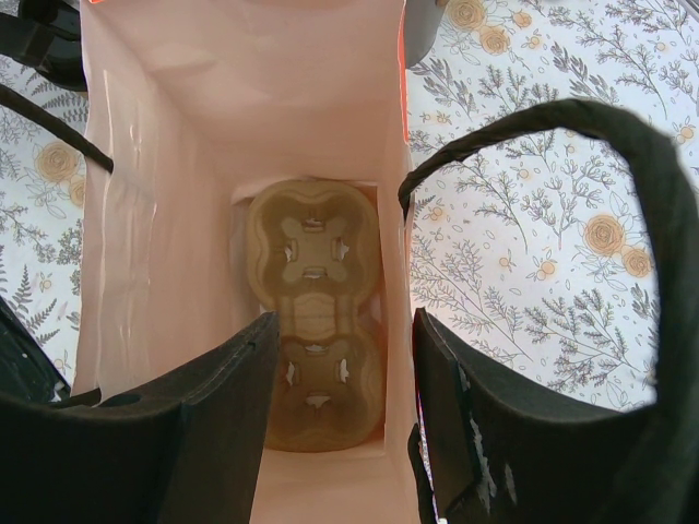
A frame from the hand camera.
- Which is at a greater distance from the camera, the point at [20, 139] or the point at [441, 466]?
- The point at [20, 139].
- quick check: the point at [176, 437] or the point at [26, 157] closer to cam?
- The point at [176, 437].
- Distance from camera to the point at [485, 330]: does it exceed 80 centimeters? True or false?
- False.
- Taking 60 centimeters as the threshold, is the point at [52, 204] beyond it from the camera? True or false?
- False.
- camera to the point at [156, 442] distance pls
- 5.6 centimeters.
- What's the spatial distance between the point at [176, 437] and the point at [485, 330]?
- 36.6 centimeters.
